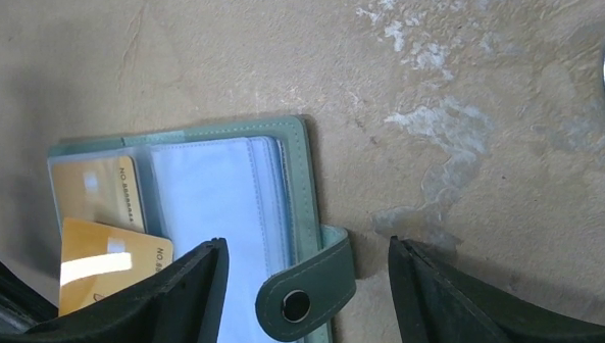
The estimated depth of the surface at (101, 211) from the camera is 8.3 inches.
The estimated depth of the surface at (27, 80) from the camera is 9.9 inches.
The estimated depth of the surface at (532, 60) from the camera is 4.9 inches.
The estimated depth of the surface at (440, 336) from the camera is 3.5 inches.
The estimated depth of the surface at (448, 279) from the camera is 4.2 inches.
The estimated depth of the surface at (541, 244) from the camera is 5.2 inches.
